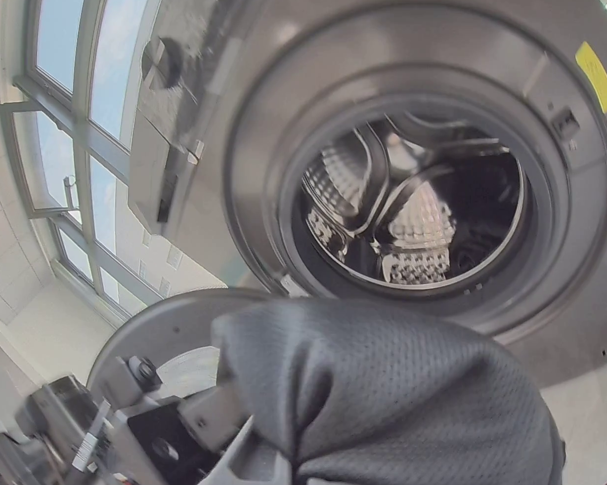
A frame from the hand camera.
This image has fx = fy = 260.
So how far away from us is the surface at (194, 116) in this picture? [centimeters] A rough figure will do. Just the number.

25

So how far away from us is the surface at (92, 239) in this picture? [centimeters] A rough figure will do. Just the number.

218

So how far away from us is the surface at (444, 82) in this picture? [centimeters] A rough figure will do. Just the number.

17

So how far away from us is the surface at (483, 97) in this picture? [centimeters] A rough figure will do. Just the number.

17

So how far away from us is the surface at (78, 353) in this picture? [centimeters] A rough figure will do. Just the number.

243

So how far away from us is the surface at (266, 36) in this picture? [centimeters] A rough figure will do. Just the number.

18

